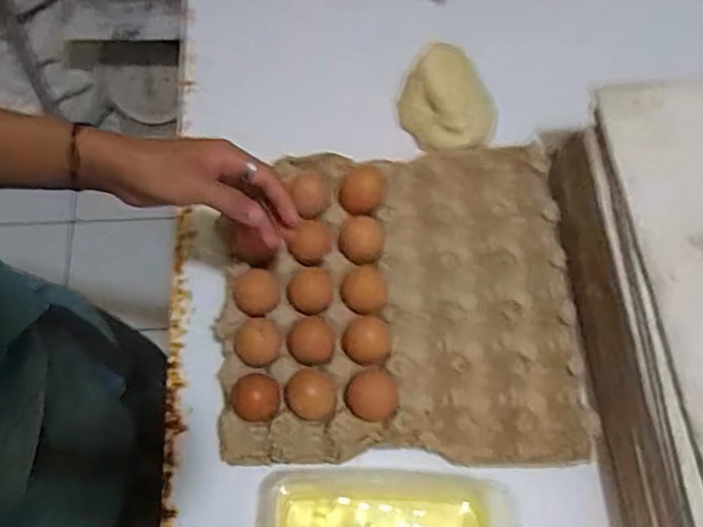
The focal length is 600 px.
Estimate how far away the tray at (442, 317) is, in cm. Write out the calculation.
Opposite edges: (214, 331), (577, 331)
Real span ~ 34.4 cm
Apparent span = 577 - 214 = 363 px
Depth = focal length * real span / apparent span = 600 * 34.4 / 363 = 56.9 cm
